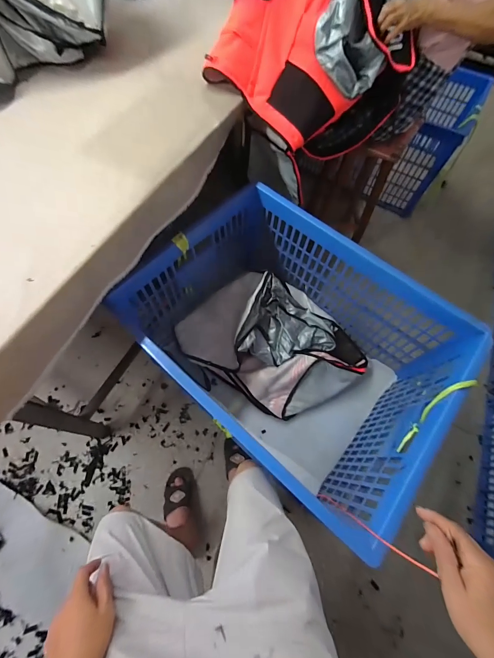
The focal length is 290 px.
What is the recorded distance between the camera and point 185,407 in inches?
45.71

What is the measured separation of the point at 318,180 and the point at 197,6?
32.14 inches

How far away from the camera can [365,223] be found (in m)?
1.310

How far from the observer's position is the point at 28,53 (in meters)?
0.774

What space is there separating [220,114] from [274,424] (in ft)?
3.233

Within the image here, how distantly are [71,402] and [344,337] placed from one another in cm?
111.5

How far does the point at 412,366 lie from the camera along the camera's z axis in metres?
0.995

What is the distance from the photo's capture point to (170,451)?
43.53 inches

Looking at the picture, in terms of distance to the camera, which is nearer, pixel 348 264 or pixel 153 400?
pixel 348 264

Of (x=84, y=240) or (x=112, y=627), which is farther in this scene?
(x=84, y=240)

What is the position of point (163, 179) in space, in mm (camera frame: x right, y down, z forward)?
(-195, -352, 654)

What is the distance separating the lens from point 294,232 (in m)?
0.926

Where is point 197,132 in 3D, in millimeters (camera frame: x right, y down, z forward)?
(-130, -511, 718)

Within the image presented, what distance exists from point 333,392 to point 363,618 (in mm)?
702

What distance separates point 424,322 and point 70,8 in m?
1.269

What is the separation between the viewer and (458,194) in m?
1.497

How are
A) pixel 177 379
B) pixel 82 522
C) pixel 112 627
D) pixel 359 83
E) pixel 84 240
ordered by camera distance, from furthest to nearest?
pixel 82 522, pixel 359 83, pixel 177 379, pixel 84 240, pixel 112 627

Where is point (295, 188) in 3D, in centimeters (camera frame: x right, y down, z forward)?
(16.8, -49.4, 97.7)

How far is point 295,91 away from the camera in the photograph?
780 millimetres

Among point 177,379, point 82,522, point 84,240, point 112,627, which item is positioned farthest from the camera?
point 82,522

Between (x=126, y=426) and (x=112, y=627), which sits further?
(x=126, y=426)

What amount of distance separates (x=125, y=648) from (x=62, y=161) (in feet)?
3.023

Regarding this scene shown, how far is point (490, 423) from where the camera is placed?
1164mm
